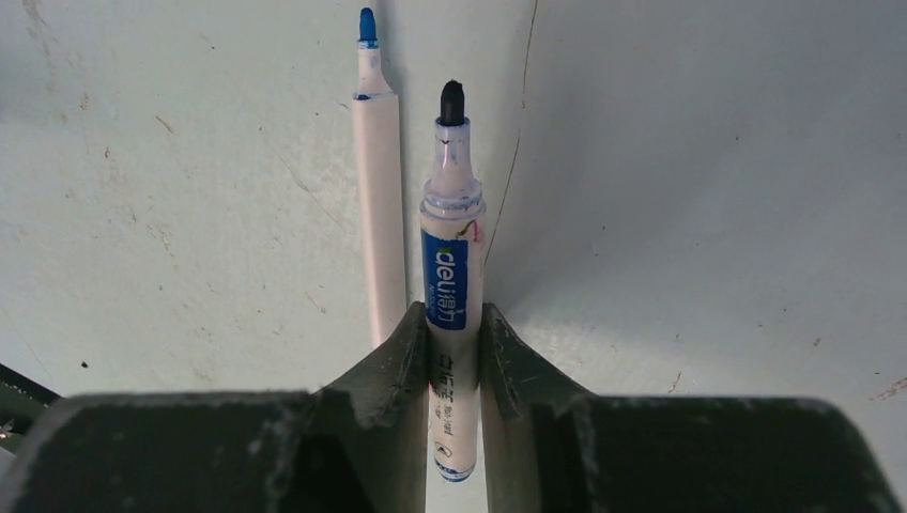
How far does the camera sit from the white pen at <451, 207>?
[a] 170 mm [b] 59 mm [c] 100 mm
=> [c]
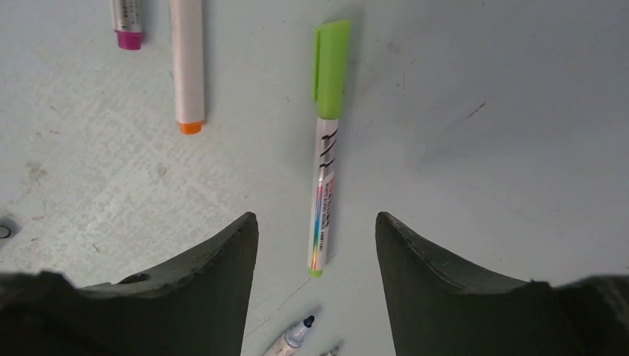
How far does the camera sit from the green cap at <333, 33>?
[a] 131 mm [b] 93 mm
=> [a]
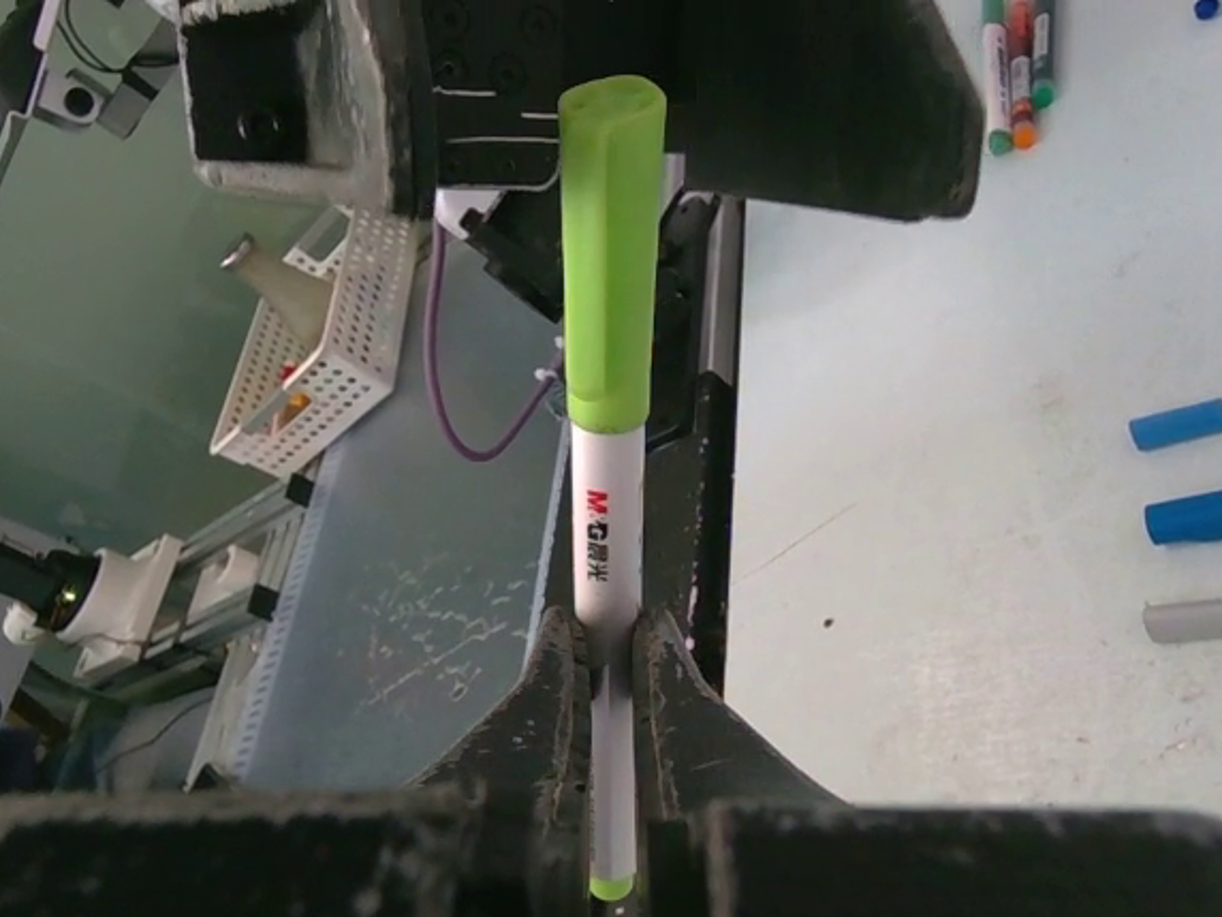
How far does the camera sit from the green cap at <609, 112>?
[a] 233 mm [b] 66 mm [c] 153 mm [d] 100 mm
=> [d]
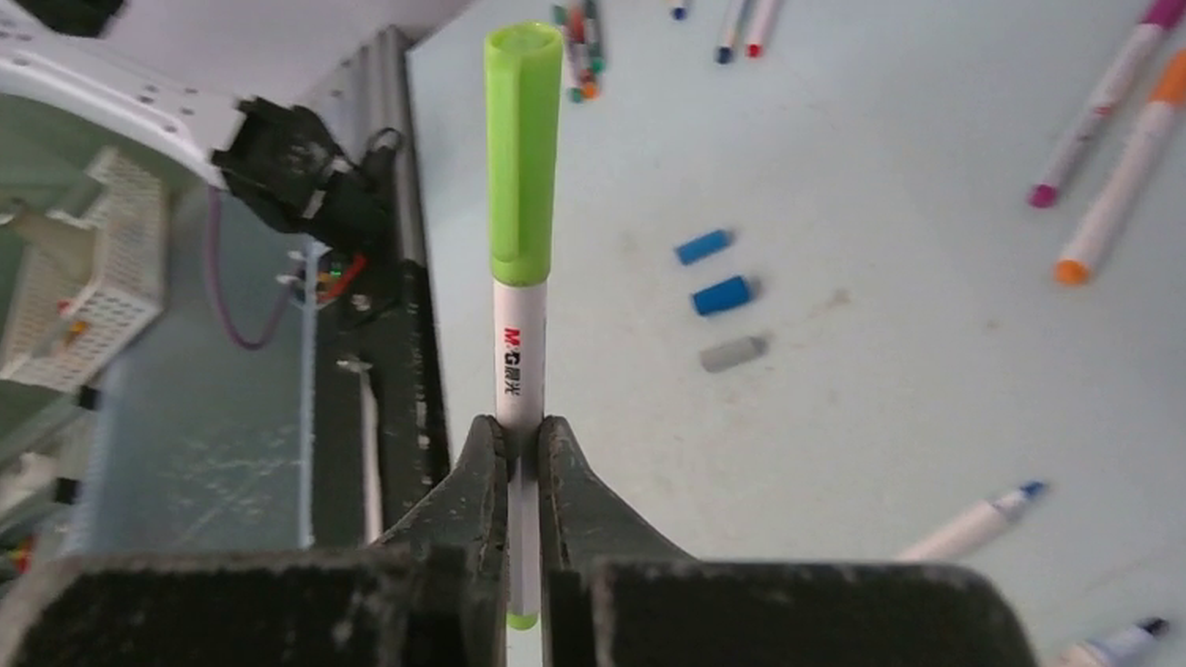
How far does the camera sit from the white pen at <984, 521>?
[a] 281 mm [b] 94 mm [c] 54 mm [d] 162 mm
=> [a]
